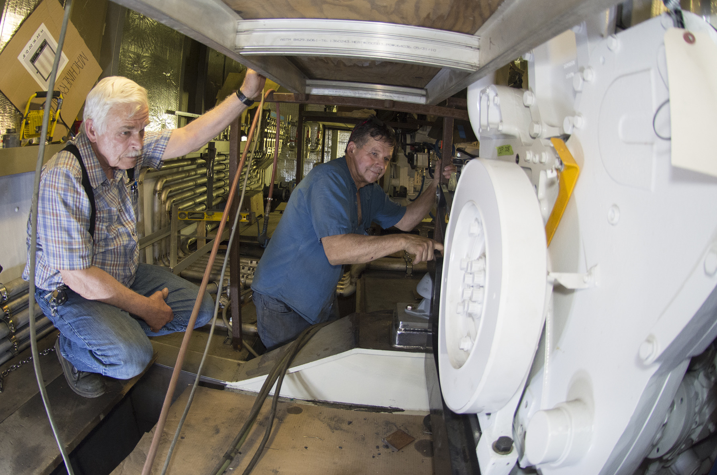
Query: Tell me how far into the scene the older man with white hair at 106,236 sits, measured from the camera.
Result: 174 cm.
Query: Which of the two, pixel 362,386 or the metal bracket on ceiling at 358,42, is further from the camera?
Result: Pixel 362,386.
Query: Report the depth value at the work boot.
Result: 179 cm.
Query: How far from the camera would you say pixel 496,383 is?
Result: 96 cm.
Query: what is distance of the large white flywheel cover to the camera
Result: 99 cm.
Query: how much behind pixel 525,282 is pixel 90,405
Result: 83 cm.
